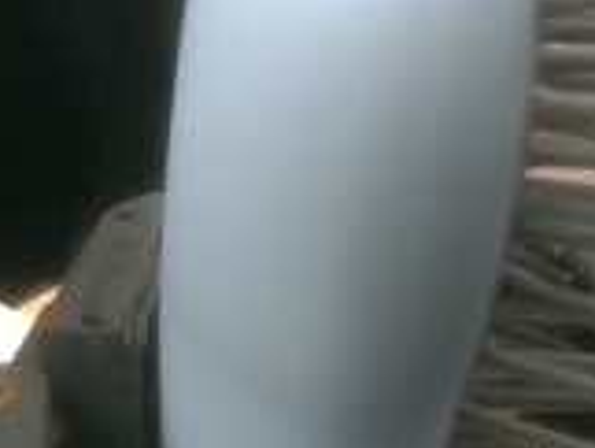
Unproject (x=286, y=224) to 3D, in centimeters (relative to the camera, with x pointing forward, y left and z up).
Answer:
(5.6, 0.1, 0.0)

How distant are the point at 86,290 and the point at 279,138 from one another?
36 mm

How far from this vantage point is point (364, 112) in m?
0.052

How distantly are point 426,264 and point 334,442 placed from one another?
0.049 feet

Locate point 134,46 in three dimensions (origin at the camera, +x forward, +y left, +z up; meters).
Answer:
(1.495, 0.307, 0.335)

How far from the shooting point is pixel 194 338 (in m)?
0.063

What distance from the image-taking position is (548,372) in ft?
0.241

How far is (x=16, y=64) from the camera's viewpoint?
1.476 m

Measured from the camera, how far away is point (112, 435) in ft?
0.250

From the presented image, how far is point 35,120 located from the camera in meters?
1.531

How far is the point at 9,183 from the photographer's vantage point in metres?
1.524

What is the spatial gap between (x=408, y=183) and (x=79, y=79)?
5.045ft

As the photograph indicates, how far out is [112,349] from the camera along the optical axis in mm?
75

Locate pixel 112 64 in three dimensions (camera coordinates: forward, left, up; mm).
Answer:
(1503, 350, 302)

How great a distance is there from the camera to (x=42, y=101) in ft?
5.034
